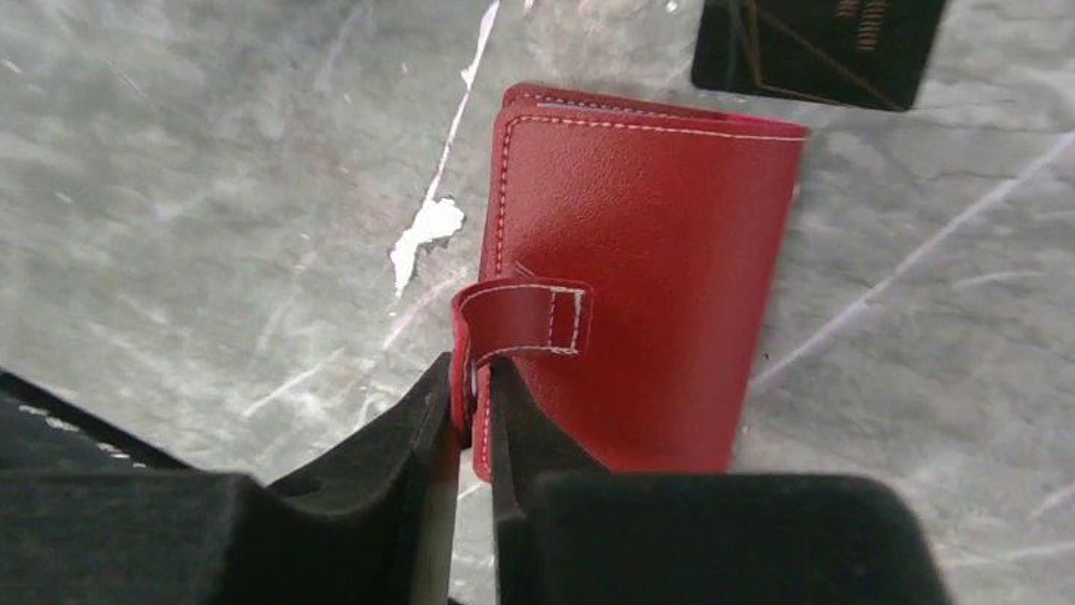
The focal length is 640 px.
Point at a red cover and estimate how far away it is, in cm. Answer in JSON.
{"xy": [642, 187], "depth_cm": 15.1}
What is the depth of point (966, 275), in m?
0.163
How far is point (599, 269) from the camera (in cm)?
15.9
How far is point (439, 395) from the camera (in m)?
0.113
